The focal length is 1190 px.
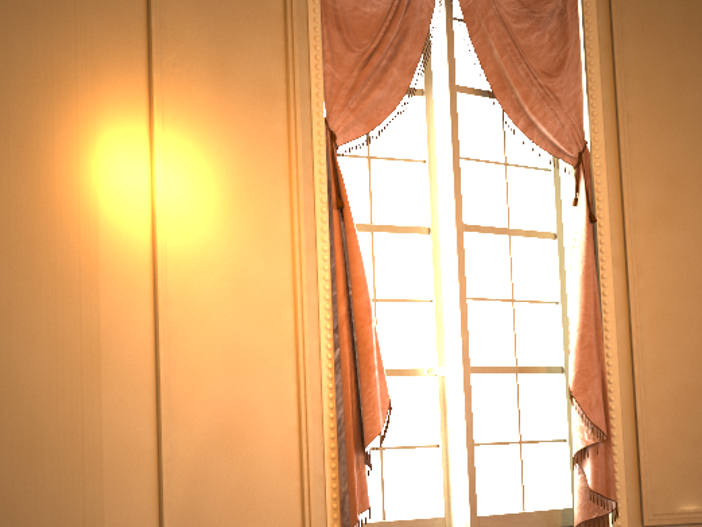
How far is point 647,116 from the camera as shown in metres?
5.45

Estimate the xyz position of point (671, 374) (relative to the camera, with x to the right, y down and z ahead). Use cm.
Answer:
(143, 49, 528)

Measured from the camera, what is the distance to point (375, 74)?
4986mm

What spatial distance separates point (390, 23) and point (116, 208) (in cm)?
156

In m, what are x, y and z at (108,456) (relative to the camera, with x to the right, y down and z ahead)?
(-0.79, 0.63, 3.90)

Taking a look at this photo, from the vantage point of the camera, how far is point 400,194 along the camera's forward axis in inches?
206

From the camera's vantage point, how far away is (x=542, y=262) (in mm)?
5465

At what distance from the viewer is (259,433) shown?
442cm

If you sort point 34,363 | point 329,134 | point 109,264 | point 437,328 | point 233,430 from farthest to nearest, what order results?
1. point 437,328
2. point 329,134
3. point 233,430
4. point 109,264
5. point 34,363

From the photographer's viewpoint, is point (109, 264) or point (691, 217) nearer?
point (109, 264)

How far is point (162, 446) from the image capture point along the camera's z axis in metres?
4.07

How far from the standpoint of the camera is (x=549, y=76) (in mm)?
5368

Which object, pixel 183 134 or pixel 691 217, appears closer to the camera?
pixel 183 134

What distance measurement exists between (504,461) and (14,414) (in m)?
2.33

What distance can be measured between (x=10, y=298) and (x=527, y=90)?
2592mm

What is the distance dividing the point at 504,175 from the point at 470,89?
41 centimetres

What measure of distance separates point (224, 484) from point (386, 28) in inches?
78.7

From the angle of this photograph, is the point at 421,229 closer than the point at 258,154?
No

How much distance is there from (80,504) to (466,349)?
194 centimetres

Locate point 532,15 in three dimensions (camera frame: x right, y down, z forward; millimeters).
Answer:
(810, -1100, 5368)

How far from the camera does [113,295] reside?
13.2 feet

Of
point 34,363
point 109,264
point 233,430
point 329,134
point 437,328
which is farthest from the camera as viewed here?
point 437,328

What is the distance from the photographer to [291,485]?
176 inches
